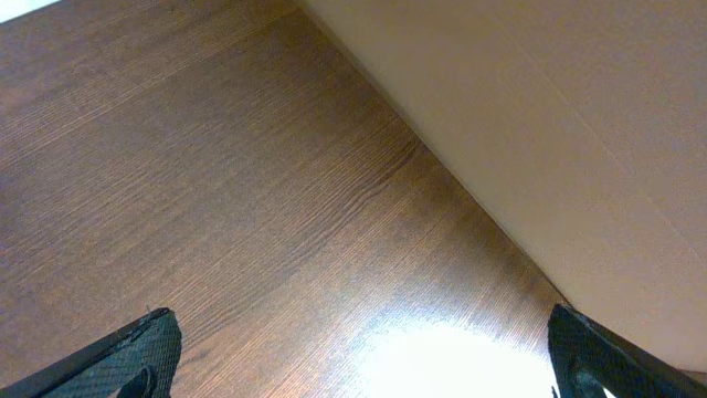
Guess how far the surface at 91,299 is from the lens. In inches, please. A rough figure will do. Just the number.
14
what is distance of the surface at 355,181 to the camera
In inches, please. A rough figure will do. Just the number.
19
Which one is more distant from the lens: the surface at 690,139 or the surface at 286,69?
surface at 286,69
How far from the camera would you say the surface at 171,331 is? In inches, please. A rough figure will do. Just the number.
3
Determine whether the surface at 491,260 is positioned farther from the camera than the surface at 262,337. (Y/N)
Y
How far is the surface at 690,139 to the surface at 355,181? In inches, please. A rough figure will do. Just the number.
13
